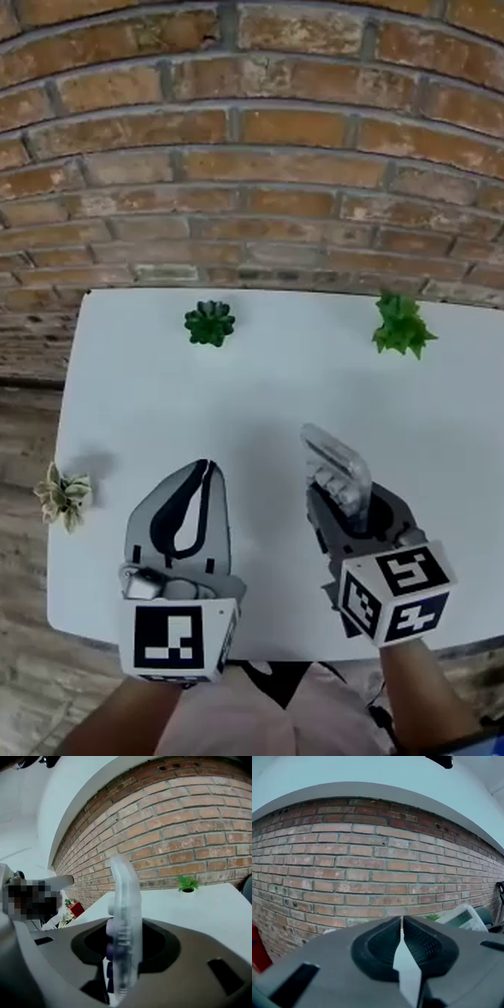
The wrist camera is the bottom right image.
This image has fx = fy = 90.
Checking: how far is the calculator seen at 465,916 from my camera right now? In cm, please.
10.5

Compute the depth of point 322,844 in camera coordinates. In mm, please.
397

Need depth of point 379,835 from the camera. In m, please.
0.399

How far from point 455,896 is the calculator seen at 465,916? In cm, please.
46.8

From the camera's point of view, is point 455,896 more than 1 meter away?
no

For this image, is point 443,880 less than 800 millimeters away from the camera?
yes

